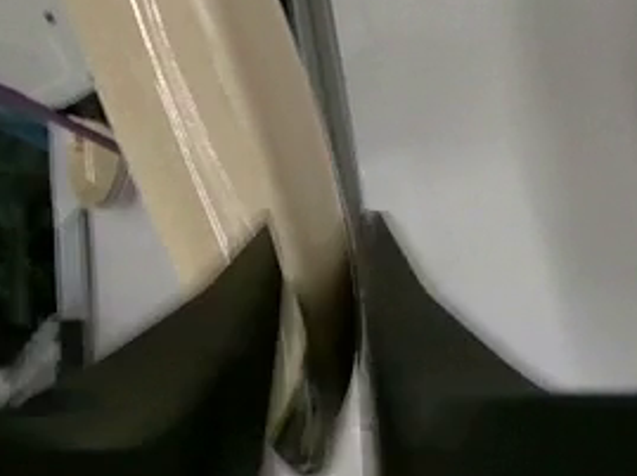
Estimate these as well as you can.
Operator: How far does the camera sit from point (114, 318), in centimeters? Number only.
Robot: 92.8
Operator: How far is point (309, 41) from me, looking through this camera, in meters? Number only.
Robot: 0.615
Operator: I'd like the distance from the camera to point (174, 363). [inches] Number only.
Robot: 3.4
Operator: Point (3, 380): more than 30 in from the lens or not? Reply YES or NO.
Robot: YES
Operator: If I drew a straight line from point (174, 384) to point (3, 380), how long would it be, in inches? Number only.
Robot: 48.3
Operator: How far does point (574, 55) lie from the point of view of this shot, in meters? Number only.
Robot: 0.404
